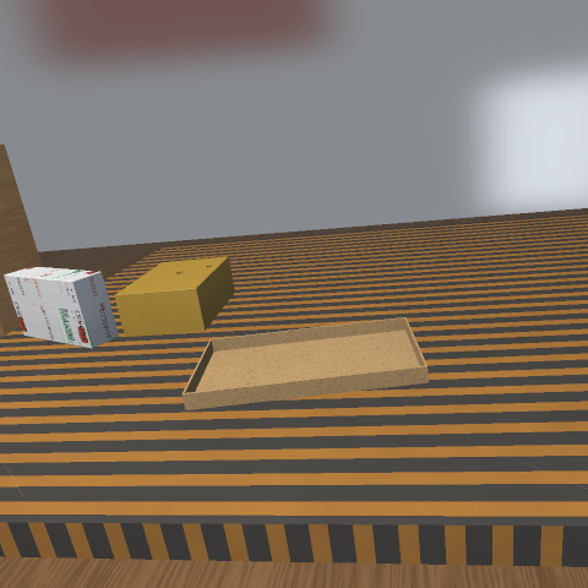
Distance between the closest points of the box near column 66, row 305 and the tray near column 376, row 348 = 14 cm
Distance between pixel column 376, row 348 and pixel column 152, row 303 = 25 cm
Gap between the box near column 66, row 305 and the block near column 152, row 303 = 1 cm
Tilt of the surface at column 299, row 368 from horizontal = 0°
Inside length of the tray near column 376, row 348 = 18 cm
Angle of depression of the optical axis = 18°
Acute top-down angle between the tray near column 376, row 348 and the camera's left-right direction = 3°
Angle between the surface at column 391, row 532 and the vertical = 0°
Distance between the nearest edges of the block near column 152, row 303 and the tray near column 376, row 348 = 6 cm
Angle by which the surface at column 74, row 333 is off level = 90°
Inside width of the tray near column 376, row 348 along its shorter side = 10 cm
